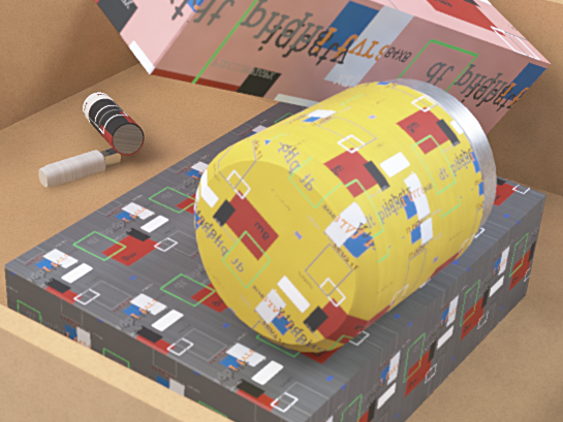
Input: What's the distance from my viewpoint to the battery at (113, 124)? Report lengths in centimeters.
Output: The distance between the lens and the battery at (113, 124) is 72.0 centimeters.
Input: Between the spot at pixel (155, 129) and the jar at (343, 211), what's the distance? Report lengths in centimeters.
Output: The estimated distance from the jar at (343, 211) to the spot at pixel (155, 129) is 37.7 centimeters.
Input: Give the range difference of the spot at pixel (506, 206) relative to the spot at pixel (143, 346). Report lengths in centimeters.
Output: Compared with the spot at pixel (143, 346), the spot at pixel (506, 206) is farther from the lens by 10.0 centimeters.
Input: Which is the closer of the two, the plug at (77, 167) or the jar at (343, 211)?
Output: From the camera's viewpoint, the closer of the plug at (77, 167) and the jar at (343, 211) is the jar.
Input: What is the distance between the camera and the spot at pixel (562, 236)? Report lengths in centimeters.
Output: The range from the camera to the spot at pixel (562, 236) is 66.7 centimeters.
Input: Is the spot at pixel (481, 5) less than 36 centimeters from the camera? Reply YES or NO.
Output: NO
